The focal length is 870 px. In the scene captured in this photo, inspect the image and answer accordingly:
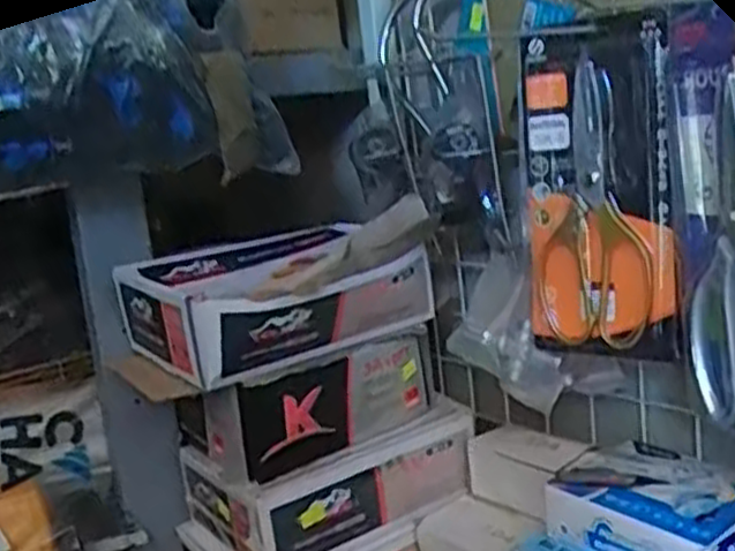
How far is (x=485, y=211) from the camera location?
2.371 feet

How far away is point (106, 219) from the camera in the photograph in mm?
725

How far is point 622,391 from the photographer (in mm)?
700

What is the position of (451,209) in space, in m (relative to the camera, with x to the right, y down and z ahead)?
(0.070, -0.055, 0.722)

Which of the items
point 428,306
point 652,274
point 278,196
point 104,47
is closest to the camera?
point 652,274

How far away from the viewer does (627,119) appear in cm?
59.1

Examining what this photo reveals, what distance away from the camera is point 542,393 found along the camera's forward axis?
0.668m

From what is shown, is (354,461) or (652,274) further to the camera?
(354,461)

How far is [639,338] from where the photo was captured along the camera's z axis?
602mm

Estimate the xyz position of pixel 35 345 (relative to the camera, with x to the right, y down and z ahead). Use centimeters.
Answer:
(-37.3, 7.8, 99.1)

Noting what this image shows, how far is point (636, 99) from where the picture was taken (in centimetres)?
58.5

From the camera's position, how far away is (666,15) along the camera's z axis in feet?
1.811

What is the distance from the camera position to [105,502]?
0.803m

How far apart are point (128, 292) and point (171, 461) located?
0.529ft

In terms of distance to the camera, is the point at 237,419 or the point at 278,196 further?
the point at 278,196

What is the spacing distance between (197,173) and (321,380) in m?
0.242

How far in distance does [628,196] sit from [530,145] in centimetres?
8.5

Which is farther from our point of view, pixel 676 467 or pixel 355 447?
pixel 355 447

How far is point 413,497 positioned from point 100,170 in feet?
1.270

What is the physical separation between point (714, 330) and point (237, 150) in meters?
0.387

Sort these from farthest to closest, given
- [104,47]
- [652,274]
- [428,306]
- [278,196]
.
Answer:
[278,196] > [428,306] > [104,47] > [652,274]

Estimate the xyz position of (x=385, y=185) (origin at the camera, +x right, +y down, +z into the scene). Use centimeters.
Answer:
(1.7, -8.4, 81.2)

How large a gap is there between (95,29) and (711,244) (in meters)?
0.492
